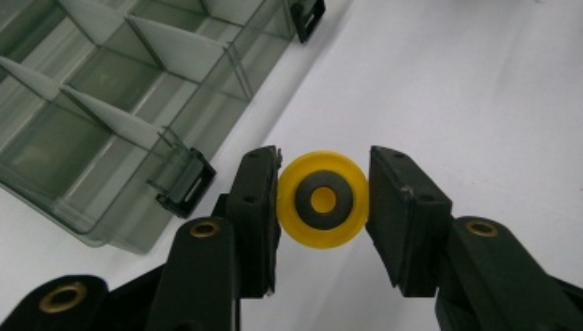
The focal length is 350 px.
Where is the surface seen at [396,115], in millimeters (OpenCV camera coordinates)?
(53, -25, 174)

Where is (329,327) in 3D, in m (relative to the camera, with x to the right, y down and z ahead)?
(0.015, 0.064, 0.136)

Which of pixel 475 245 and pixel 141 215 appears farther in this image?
pixel 141 215

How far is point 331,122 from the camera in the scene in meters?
0.179

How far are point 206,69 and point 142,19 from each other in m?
0.038

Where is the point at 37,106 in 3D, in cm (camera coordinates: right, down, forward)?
(-15.8, -3.7, 21.9)

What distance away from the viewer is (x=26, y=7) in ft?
0.642

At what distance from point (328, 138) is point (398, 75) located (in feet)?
0.172

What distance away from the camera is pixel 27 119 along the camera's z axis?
21.5cm

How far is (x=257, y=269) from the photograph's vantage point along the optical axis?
0.078m

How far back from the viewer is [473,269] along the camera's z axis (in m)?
0.060

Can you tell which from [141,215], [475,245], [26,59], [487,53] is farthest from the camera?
[26,59]

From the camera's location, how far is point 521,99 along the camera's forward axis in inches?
6.55

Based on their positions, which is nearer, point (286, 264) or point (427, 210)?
point (427, 210)

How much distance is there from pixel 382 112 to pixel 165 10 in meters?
0.134

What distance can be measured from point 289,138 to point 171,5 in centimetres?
10.5

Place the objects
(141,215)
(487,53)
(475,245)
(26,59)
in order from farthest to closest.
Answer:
1. (26,59)
2. (487,53)
3. (141,215)
4. (475,245)

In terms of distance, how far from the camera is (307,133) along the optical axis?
0.585 ft

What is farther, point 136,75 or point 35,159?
point 136,75

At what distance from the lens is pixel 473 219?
0.073 m

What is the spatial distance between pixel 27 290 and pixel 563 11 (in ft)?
1.017

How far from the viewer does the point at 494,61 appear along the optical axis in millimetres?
179

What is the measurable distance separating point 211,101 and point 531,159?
0.147 meters
